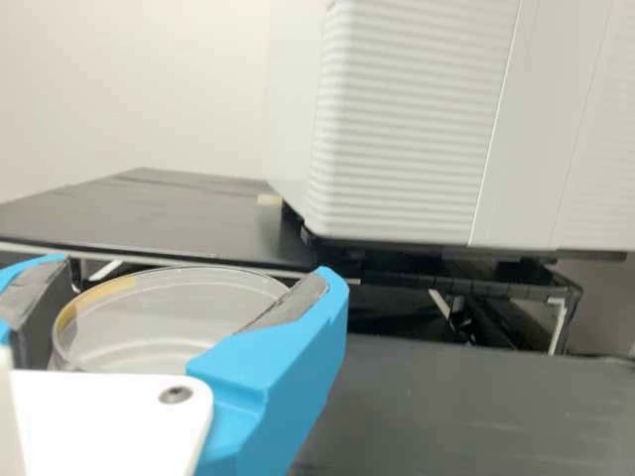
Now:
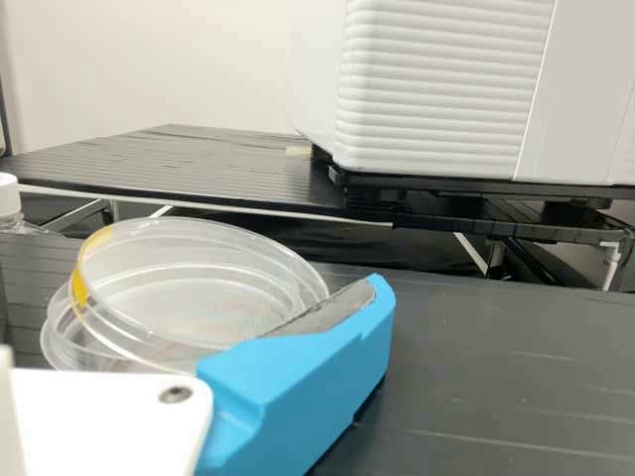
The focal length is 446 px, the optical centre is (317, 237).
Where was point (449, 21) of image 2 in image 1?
[409, 108]
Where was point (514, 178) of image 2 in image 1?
[469, 244]
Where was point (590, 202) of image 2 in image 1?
[539, 260]
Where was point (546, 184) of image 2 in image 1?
[497, 249]
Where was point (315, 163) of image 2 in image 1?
[285, 216]
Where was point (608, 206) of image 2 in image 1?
[555, 263]
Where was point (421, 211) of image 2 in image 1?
[386, 269]
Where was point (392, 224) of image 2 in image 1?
[360, 280]
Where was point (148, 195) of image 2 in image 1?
[121, 253]
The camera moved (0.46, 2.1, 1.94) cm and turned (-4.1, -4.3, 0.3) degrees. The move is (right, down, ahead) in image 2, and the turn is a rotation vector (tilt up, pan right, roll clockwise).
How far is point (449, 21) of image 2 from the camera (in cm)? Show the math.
Match in image 1: (409, 108)
Lens distortion: small
Without the rotation = (409, 108) rotated by (4.1, 4.3, -0.3) degrees = (446, 69)
Disparity in y = 69 - 21 = 48 px
Pixels from centre = 69 - 237 = -168 px
Depth = (focal length * move down - pixels from centre * move ahead) / disparity = (446 * 2.1 - (-168) * 1.94) / 48 = (936.6 - (-325.92)) / 48 = 1262.52 / 48 = 26.3 cm
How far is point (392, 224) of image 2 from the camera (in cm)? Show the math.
Match in image 1: (360, 280)
Lens distortion: small
Without the rotation = (360, 280) rotated by (4.1, 4.3, -0.3) degrees = (394, 248)
Disparity in y = 248 - 224 = 24 px
Pixels from centre = 248 - 237 = 11 px
Depth = (focal length * move down - pixels from centre * move ahead) / disparity = (446 * 2.1 - 11 * 1.94) / 24 = (936.6 - 21.34) / 24 = 915.26 / 24 = 38.1 cm
